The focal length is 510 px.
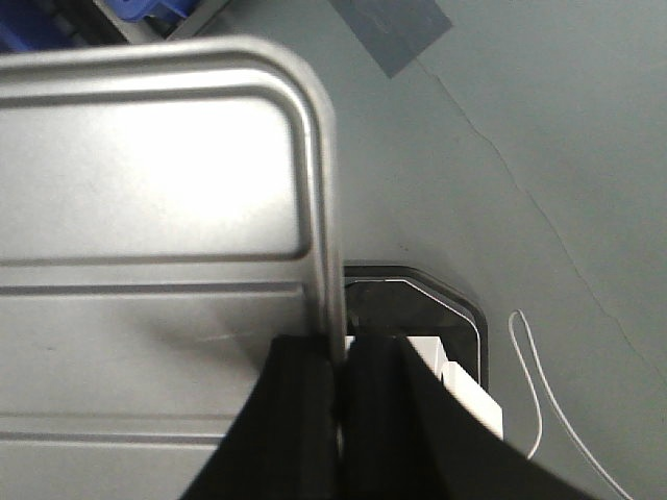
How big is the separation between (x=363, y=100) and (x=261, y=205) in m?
0.889

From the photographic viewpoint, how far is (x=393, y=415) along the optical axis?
0.281ft

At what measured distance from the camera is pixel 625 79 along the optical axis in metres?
1.200

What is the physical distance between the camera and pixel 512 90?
2.963 ft

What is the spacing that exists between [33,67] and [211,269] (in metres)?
0.055

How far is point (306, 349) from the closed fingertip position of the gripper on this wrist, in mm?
29

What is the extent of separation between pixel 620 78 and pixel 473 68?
53.1cm

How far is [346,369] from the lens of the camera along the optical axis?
0.105 meters

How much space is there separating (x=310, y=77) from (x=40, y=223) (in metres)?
0.073

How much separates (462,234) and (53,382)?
83.2cm

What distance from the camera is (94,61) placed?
0.339 feet

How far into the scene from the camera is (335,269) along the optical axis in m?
0.117

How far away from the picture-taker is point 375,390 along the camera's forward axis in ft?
0.301

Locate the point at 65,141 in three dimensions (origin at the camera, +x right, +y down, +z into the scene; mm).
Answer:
(-59, -20, 115)

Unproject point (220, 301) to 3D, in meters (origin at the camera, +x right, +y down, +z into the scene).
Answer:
(-0.027, 0.017, 0.124)

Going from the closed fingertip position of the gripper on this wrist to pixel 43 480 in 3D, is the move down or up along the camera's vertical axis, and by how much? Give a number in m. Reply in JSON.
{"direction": "down", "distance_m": 0.041}

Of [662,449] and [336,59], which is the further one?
[336,59]

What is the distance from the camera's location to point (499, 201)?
35.52 inches

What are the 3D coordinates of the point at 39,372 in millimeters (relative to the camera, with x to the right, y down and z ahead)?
(-78, 37, 138)

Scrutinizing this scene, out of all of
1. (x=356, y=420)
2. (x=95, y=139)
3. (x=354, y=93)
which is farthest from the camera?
(x=354, y=93)

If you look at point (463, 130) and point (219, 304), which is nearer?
point (219, 304)

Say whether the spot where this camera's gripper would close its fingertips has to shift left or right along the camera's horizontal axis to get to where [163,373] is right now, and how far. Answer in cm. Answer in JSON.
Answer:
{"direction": "left", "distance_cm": 4.4}

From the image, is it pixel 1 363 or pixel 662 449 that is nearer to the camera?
pixel 1 363

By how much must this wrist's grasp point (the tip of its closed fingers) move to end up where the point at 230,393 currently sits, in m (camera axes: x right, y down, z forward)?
(-0.027, 0.012, 0.015)

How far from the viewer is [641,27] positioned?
958mm

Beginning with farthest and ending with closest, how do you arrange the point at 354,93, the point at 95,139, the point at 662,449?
1. the point at 354,93
2. the point at 662,449
3. the point at 95,139

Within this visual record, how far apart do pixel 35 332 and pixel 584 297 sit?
928mm
